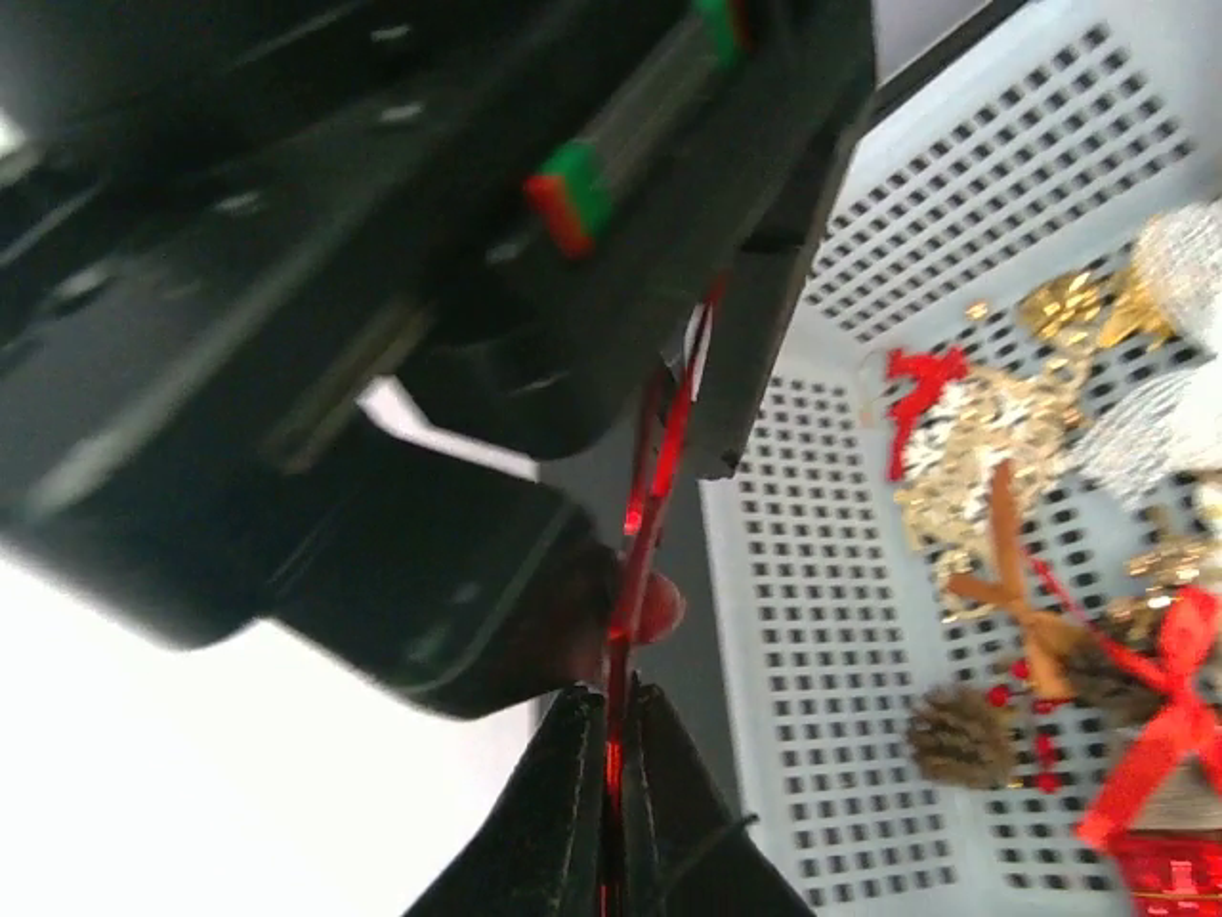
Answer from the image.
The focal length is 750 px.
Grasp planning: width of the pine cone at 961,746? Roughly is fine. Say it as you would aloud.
Four centimetres.
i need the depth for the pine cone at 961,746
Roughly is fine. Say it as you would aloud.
Thirty-one centimetres.
